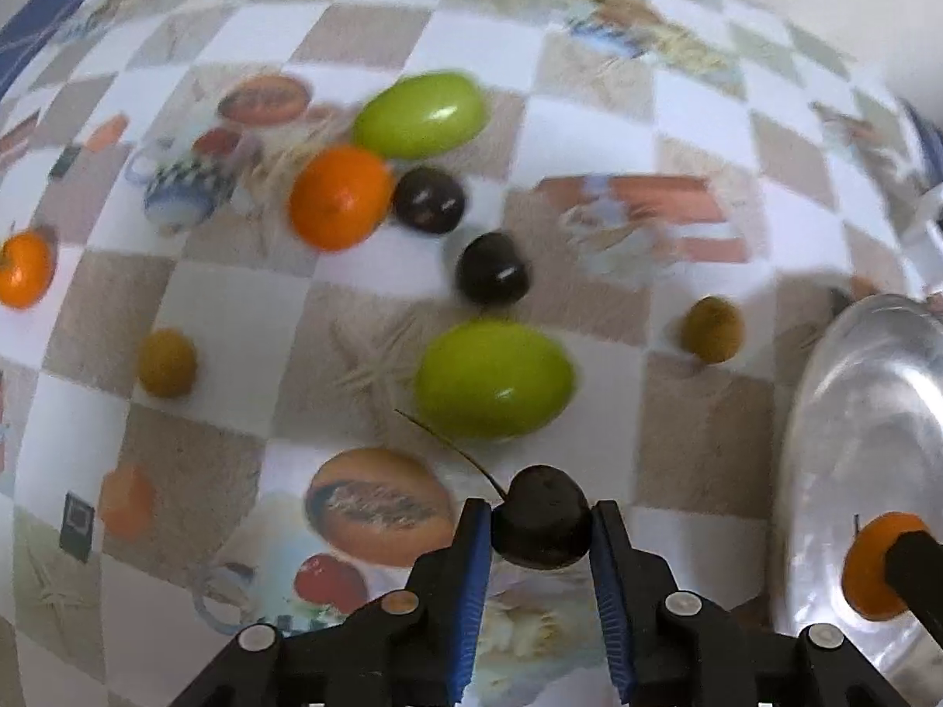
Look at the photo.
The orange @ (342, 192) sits 14cm from the camera.
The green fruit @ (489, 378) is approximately 5cm in width.
